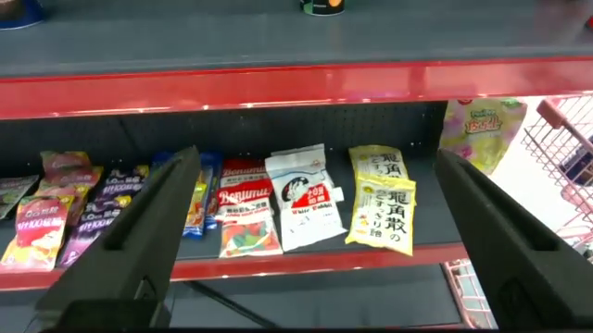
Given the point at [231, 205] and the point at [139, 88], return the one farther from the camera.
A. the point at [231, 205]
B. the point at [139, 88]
A. the point at [231, 205]
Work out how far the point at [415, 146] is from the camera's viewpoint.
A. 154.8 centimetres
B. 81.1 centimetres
B. 81.1 centimetres
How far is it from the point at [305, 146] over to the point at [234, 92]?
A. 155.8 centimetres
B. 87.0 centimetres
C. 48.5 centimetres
C. 48.5 centimetres
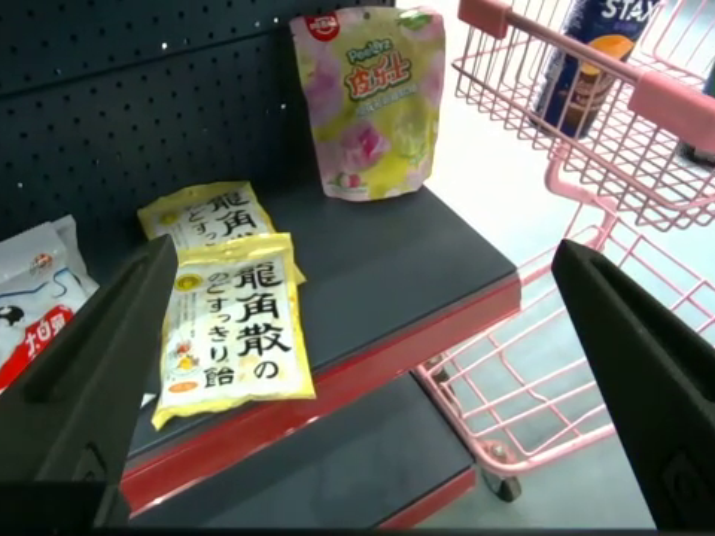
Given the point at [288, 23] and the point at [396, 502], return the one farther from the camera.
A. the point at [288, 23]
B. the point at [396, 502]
B. the point at [396, 502]
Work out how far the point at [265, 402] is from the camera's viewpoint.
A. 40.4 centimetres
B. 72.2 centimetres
A. 40.4 centimetres
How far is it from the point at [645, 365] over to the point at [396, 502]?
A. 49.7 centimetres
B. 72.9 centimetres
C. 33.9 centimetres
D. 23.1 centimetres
B. 72.9 centimetres
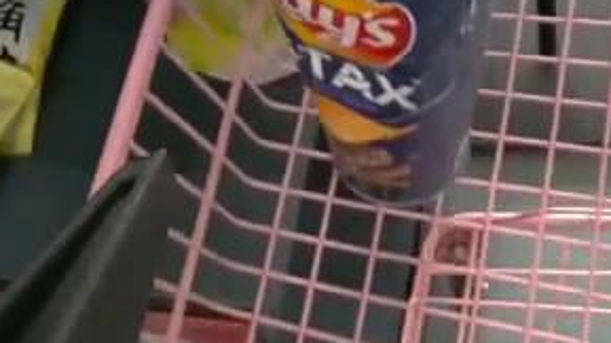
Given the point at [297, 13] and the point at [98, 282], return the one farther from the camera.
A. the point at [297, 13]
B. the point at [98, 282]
A. the point at [297, 13]
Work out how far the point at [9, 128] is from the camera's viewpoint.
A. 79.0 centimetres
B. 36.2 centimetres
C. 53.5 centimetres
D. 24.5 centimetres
C. 53.5 centimetres
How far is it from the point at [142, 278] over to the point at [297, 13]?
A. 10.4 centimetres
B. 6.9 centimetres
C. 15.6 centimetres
A. 10.4 centimetres
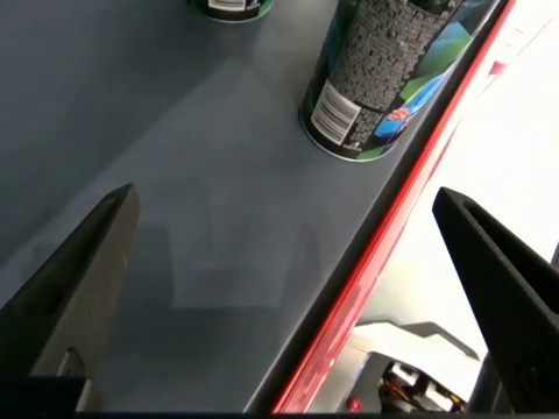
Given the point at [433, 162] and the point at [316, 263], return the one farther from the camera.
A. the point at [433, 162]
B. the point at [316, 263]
A. the point at [433, 162]
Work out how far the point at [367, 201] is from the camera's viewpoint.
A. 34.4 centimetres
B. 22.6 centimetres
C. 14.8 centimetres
B. 22.6 centimetres
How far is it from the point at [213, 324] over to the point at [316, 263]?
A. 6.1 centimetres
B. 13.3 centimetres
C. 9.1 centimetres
A. 6.1 centimetres
